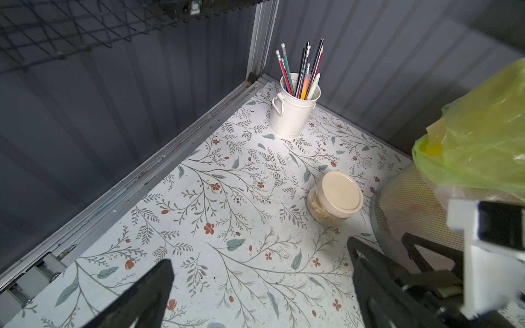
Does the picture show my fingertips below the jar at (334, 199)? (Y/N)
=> Y.
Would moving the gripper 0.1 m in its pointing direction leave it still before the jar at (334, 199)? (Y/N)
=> Y.
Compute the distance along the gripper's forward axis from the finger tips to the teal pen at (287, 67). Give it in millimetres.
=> 382 mm.
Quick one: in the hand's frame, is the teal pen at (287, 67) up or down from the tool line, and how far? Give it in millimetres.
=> 82 mm up.
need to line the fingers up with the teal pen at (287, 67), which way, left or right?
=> Right.
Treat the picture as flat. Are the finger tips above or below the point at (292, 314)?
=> Above.
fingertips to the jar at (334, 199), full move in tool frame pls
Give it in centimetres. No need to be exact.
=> 12 cm right, 10 cm down and 19 cm forward.
